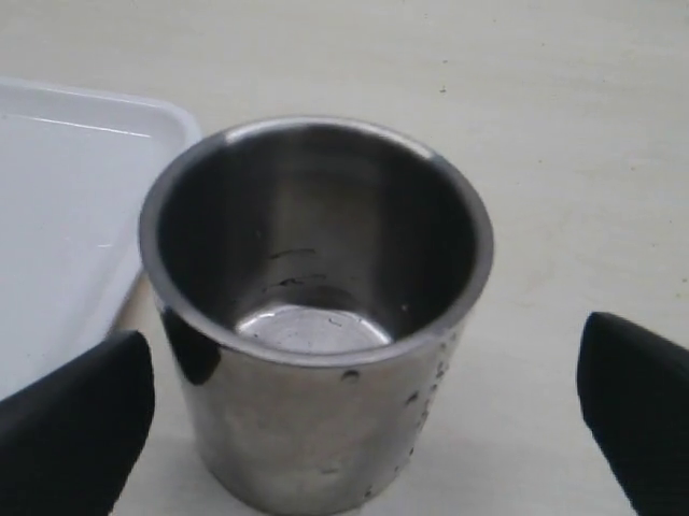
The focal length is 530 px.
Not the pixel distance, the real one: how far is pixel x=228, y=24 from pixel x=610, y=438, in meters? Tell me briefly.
About 0.306 m.
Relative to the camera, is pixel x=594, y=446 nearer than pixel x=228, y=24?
Yes.
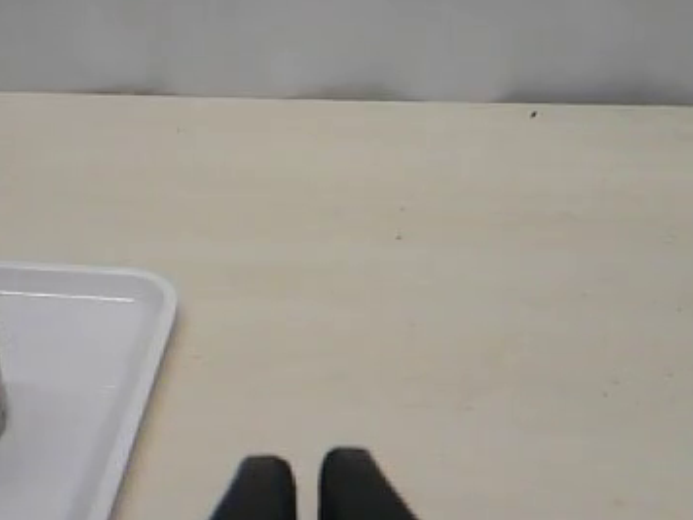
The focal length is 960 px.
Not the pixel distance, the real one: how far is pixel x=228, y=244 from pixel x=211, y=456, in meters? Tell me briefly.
About 0.164 m.
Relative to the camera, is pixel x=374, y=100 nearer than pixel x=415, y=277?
No.
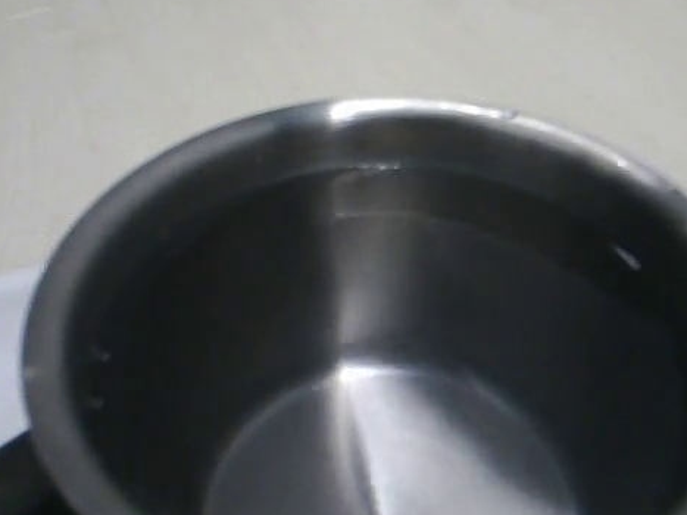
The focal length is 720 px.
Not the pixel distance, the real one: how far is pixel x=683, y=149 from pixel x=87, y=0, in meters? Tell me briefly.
About 0.259 m.
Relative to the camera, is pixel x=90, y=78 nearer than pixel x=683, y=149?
No.
